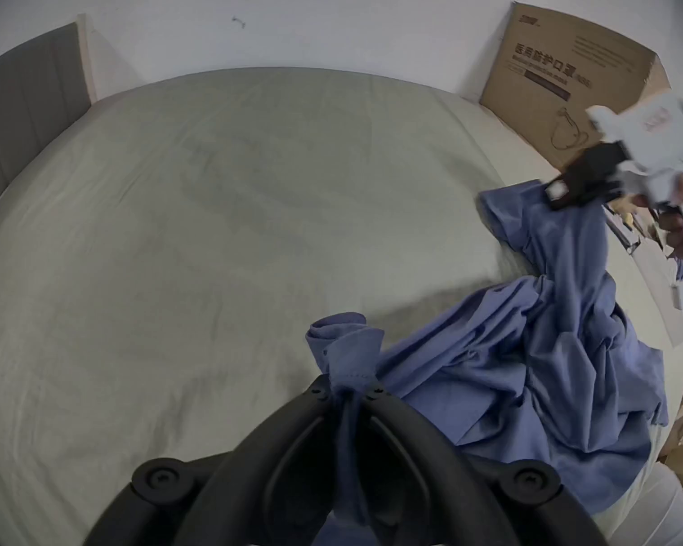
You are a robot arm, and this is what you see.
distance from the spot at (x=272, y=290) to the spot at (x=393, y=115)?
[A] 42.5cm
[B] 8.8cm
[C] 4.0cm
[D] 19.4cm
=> [A] 42.5cm
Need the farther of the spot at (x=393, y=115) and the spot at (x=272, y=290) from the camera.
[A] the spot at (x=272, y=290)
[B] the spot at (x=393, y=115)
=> [B] the spot at (x=393, y=115)
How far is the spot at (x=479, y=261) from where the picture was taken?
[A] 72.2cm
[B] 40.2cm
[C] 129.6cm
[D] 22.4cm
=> [D] 22.4cm
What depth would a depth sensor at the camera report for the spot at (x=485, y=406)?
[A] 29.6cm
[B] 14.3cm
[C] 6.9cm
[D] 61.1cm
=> [B] 14.3cm
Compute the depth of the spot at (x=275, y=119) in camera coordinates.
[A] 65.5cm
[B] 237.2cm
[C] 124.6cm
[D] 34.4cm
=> [D] 34.4cm
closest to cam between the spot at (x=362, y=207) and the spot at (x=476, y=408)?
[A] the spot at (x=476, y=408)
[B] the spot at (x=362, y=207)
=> [A] the spot at (x=476, y=408)
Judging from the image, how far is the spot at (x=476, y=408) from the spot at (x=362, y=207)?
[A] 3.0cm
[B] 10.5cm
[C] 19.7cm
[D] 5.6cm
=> [C] 19.7cm
